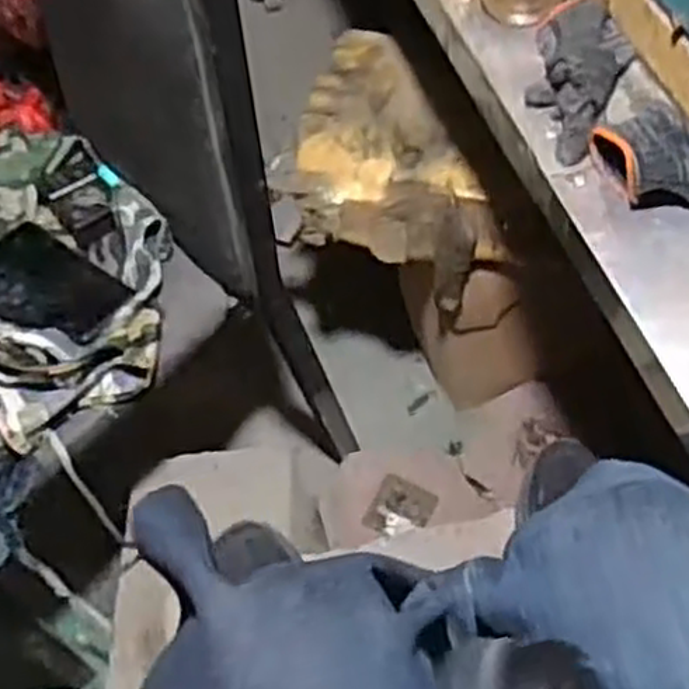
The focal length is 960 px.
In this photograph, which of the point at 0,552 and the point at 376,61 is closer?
the point at 0,552

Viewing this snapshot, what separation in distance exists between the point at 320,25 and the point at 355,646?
71.12 inches

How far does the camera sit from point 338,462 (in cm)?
131.8

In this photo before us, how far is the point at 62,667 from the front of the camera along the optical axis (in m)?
1.241

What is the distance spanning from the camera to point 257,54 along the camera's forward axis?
199.7cm

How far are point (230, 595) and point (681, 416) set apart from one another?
0.323 meters

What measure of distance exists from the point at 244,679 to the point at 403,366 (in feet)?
3.589

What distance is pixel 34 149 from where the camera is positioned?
1.099m

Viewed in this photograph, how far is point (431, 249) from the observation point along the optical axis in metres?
1.085

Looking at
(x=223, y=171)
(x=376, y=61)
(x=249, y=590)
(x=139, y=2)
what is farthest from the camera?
(x=376, y=61)

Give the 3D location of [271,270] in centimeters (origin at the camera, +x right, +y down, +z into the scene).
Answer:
(-7.5, -7.8, 101.1)

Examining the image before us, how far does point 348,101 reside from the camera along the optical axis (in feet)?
3.881

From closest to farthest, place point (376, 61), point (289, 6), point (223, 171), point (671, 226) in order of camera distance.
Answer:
point (671, 226)
point (223, 171)
point (376, 61)
point (289, 6)

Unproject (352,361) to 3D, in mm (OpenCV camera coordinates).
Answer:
(14, 25, 1487)

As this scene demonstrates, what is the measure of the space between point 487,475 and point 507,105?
0.632 meters

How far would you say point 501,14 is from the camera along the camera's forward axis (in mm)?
825

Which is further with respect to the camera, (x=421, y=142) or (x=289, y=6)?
(x=289, y=6)

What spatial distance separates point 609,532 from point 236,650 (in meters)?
0.172

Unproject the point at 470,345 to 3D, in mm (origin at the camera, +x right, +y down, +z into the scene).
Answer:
(164, 2, 1241)

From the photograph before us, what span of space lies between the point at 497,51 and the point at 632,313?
28.2 cm

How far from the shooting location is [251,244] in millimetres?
963

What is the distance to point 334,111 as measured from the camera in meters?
1.167
